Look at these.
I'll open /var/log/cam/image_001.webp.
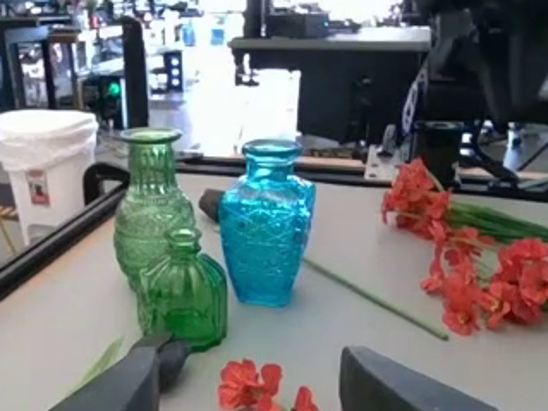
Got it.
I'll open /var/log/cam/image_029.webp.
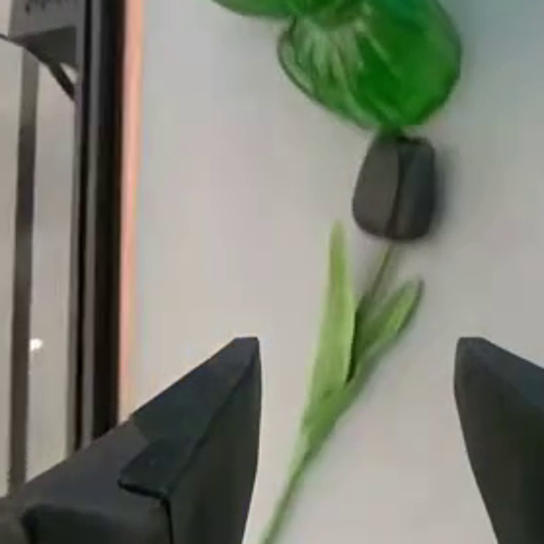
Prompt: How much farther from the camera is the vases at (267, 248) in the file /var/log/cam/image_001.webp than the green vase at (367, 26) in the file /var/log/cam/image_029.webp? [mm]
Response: 194

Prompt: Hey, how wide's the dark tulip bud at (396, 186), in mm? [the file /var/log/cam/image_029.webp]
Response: 34

